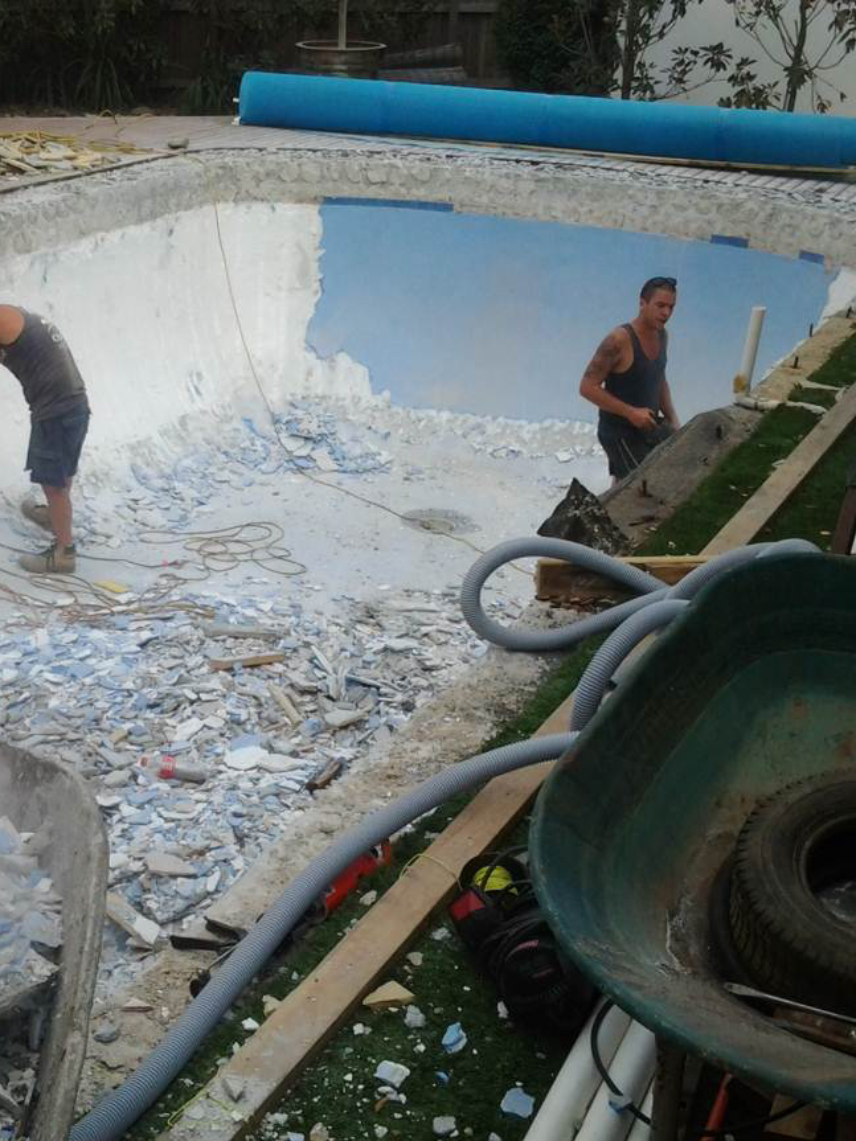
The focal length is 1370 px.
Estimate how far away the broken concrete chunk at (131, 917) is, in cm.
497.7
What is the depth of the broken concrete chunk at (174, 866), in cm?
555.9
